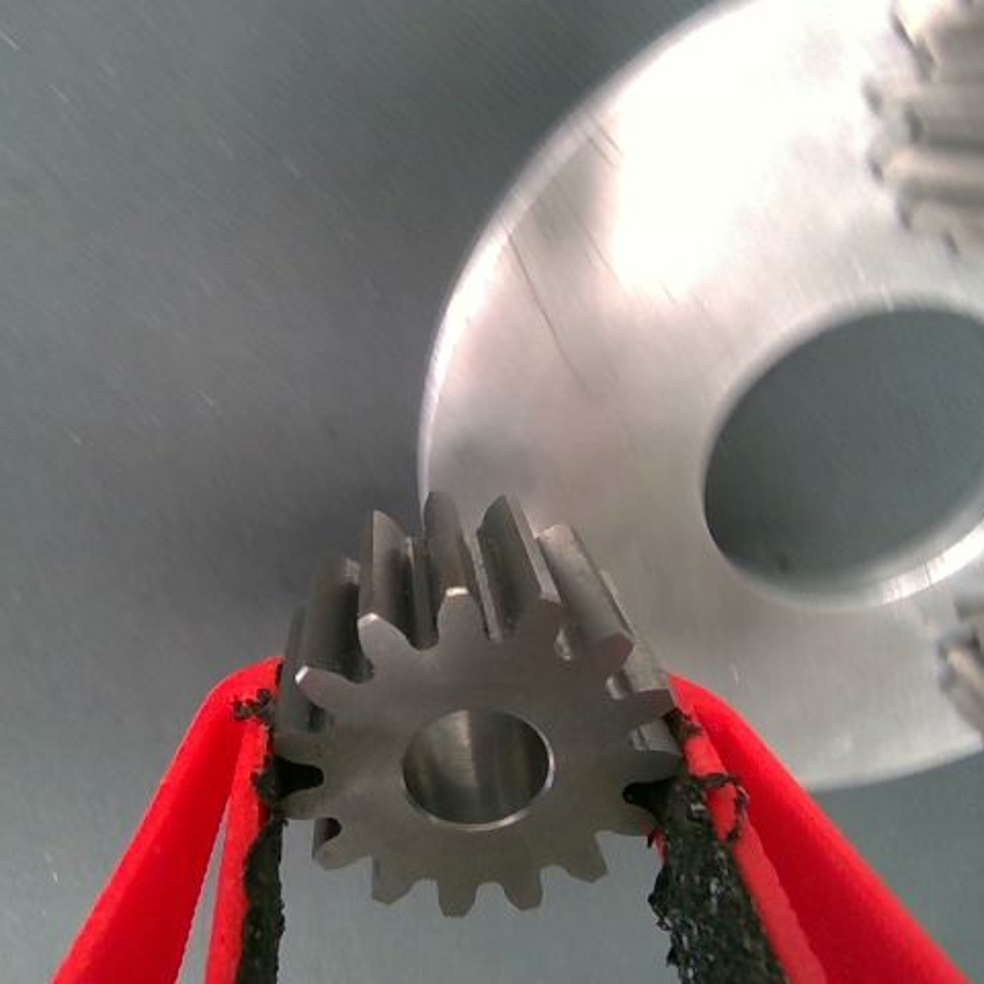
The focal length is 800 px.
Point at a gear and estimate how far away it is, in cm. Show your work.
Pixel: (476, 706)
Edge pixels: (296, 817), (618, 612)
Span in the image = √((618 − 296)² + (817 − 612)²) = 382 px
Real span ≈ 3.9 cm
Depth = focal length × real span ÷ span in the image = 800 × 3.9 ÷ 382 = 8.2 cm
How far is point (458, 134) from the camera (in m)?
0.109
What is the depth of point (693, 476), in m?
0.126
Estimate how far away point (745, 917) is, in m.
0.067
